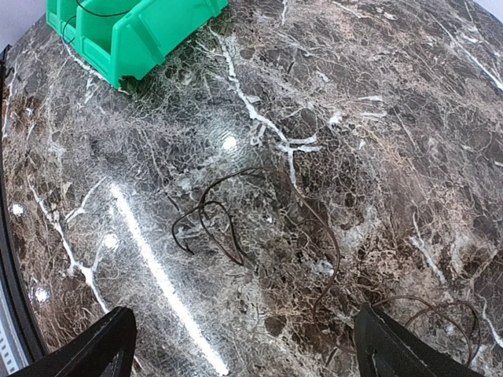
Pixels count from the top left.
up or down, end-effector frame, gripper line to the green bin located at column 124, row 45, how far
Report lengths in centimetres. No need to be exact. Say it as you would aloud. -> Twelve centimetres up
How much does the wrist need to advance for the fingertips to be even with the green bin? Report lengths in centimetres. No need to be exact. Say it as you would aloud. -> Nineteen centimetres
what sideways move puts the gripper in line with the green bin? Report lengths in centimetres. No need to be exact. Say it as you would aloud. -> Twelve centimetres left
